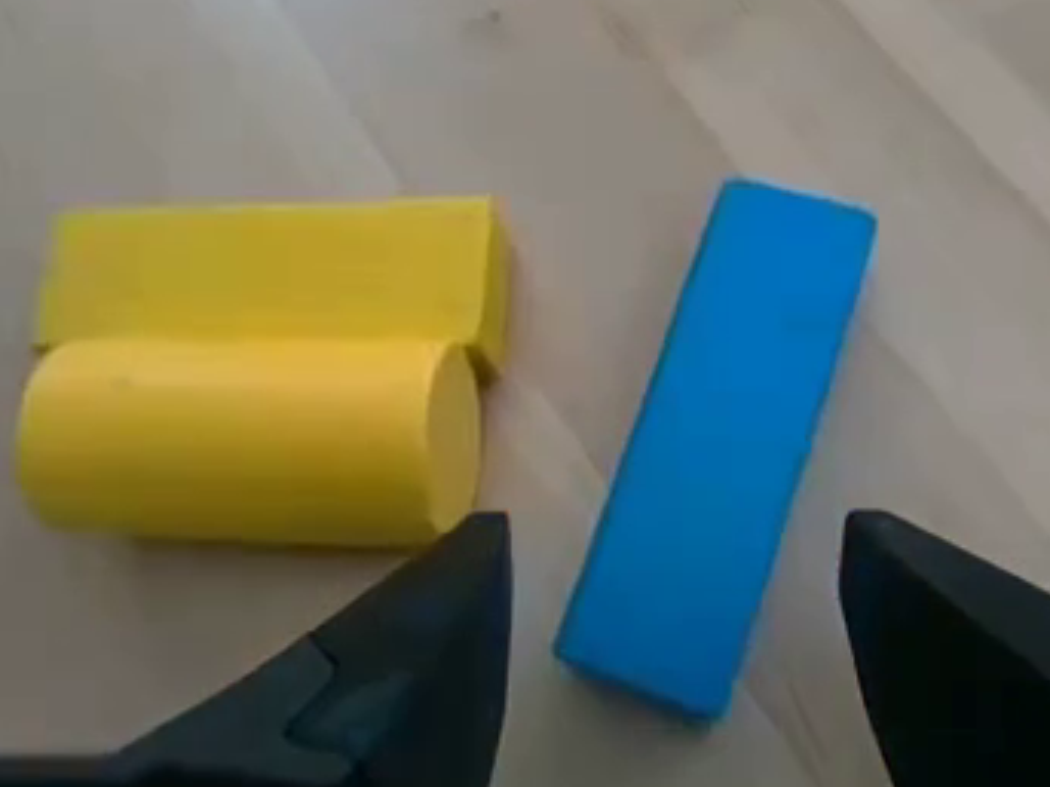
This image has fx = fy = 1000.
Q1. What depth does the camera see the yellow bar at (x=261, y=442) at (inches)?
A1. 5.4 inches

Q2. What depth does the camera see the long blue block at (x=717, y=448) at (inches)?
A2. 5.6 inches

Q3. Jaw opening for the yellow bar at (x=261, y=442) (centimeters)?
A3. 2.8 centimeters

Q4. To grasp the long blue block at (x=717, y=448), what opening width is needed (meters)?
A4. 0.024 meters

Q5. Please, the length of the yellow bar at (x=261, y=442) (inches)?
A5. 2.6 inches

